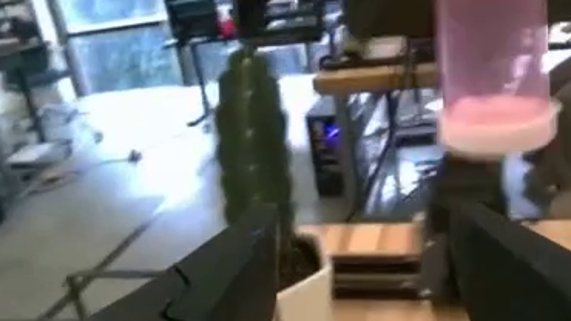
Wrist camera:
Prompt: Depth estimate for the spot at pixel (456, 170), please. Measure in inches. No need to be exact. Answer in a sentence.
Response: In camera coordinates, the spot at pixel (456, 170) has a depth of 22 in.

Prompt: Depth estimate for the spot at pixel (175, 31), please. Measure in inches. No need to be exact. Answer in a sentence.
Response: In camera coordinates, the spot at pixel (175, 31) has a depth of 182 in.

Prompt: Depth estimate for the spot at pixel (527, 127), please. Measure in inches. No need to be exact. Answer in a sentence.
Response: In camera coordinates, the spot at pixel (527, 127) has a depth of 4 in.

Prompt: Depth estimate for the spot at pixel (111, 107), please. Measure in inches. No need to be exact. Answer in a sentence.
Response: In camera coordinates, the spot at pixel (111, 107) has a depth of 210 in.

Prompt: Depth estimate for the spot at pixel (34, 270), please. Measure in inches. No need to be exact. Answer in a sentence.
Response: In camera coordinates, the spot at pixel (34, 270) has a depth of 109 in.

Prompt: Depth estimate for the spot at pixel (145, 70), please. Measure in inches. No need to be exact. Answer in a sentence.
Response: In camera coordinates, the spot at pixel (145, 70) has a depth of 199 in.

